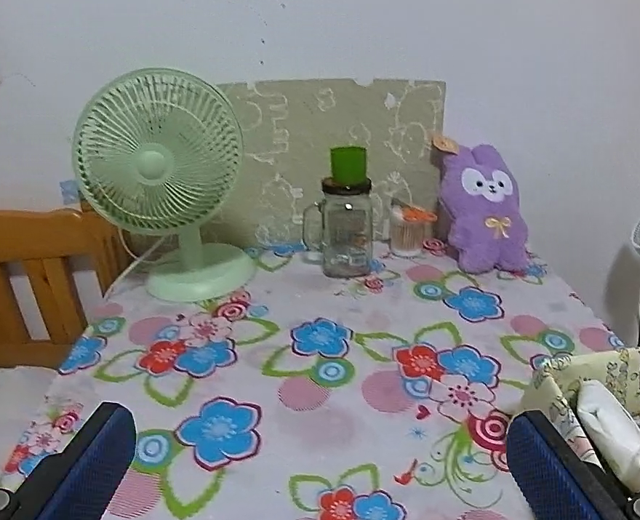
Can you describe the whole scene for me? A table with a floral cover stands against a pale wall, with a light green fan on the left, a handled glass jar with a green object on top and a small container near the middle, and a purple plush toy to the right. A patterned panel leans against the wall behind them, and part of a wooden headboard or chair back shows on the left. Two dark blue gripper fingers reach in from the bottom, and a patterned box holding something white is at the right edge.
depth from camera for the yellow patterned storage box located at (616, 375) About 0.316 m.
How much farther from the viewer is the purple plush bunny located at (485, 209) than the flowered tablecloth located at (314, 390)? About 0.216 m.
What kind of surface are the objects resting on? They are on a table covered with a light cloth printed with colorful flowers.
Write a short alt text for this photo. A green fan, a glass mug and a purple stuffed toy sit along the back of a cloth-covered table against a pale wall.
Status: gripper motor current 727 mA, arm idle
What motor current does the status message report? 727 mA
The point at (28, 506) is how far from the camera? About 0.062 m.
